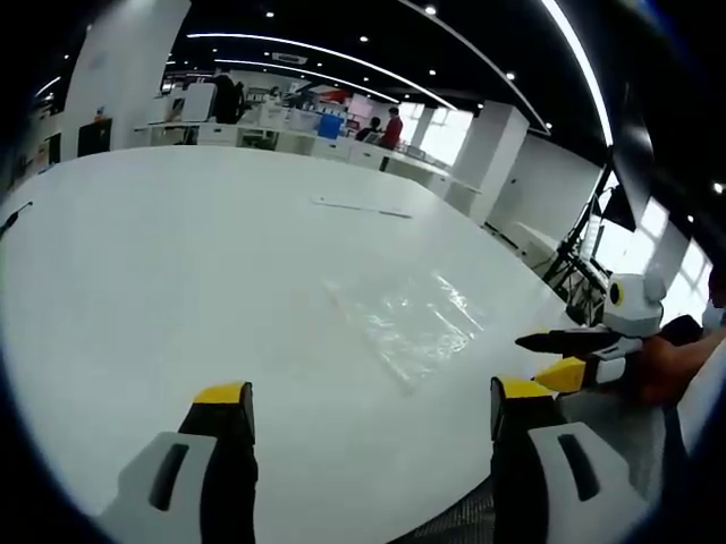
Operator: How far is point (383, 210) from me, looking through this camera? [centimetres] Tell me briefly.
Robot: Point (383, 210) has a depth from the camera of 65.0 centimetres.
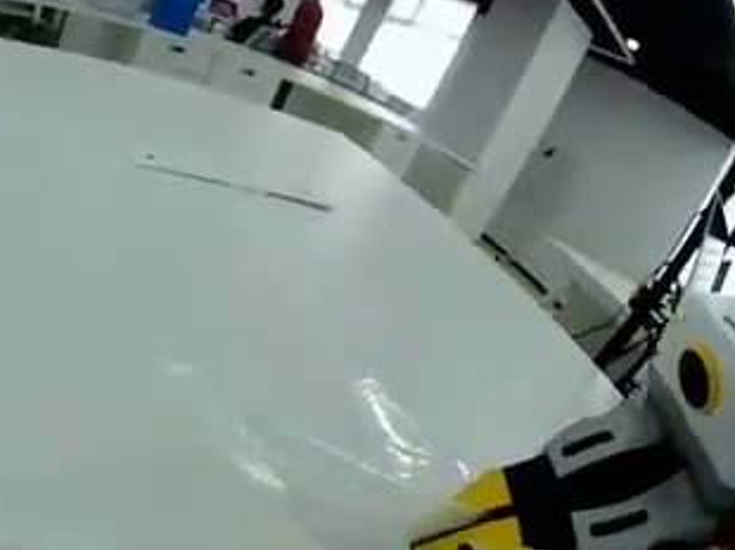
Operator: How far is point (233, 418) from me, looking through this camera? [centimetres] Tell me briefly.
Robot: Point (233, 418) has a depth from the camera of 27.3 centimetres.
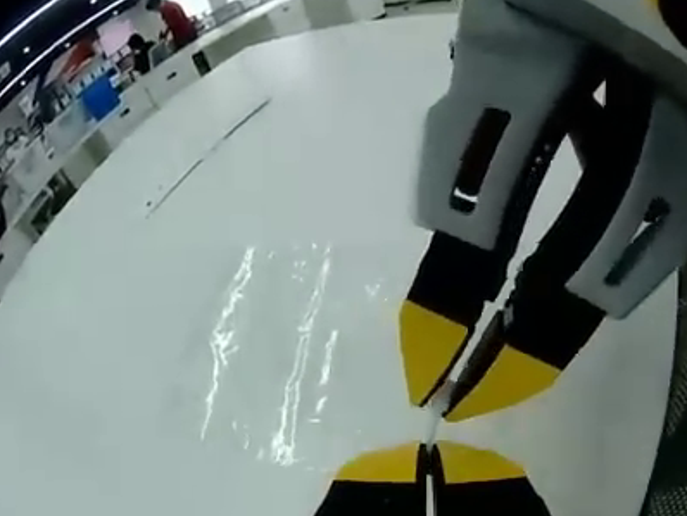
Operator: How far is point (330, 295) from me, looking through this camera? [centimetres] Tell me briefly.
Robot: Point (330, 295) has a depth from the camera of 25.8 centimetres.
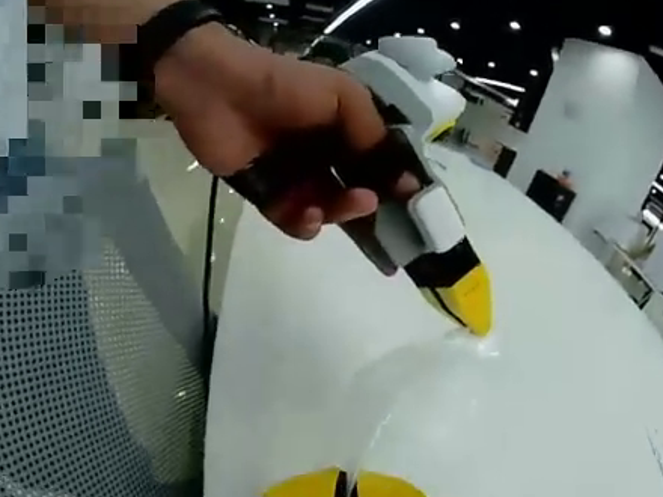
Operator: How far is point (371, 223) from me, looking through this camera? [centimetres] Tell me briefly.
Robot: Point (371, 223) has a depth from the camera of 17.8 centimetres.
